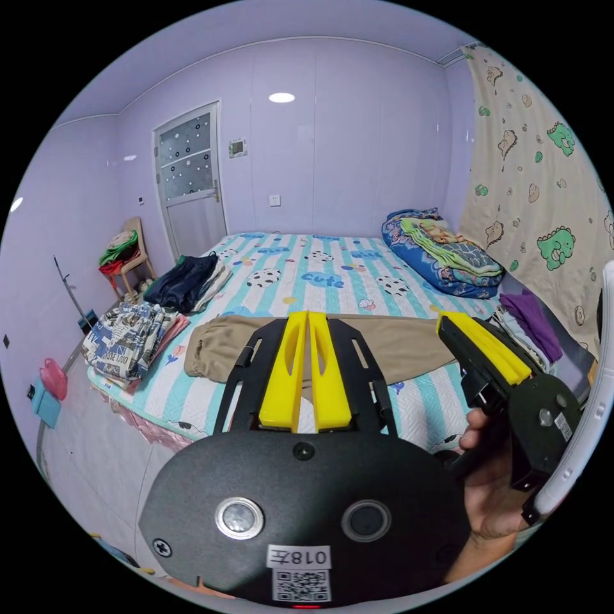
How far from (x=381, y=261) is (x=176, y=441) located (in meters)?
1.49

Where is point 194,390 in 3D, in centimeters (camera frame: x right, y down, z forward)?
(-33.8, 23.1, 44.0)

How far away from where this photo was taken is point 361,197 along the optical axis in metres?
1.46

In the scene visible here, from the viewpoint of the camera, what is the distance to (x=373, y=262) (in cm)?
119.7

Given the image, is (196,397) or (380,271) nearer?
(196,397)

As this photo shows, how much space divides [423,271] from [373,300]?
0.51 meters

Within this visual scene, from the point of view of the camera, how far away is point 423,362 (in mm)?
536

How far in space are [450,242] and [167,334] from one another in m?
1.67

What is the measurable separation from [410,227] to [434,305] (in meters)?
0.84

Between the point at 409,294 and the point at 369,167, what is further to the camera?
the point at 369,167

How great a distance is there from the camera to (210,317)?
0.71 metres

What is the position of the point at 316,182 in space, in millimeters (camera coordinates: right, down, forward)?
(70, -1199, 1410)

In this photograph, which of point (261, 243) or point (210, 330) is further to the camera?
point (261, 243)

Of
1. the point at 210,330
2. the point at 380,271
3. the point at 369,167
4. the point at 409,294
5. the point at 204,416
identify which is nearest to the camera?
the point at 204,416

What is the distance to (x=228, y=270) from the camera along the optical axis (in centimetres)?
97.0

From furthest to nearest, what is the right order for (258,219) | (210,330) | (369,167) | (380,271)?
1. (258,219)
2. (369,167)
3. (380,271)
4. (210,330)

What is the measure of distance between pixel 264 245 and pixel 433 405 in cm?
151.5

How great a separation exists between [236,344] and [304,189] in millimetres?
1553

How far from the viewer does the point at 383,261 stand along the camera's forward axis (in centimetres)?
122.9

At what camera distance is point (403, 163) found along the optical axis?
1197mm

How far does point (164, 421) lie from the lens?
1.183ft

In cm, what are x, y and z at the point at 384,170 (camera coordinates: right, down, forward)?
(70.0, -131.8, 127.3)

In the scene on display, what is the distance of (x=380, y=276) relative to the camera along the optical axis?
1.02 m
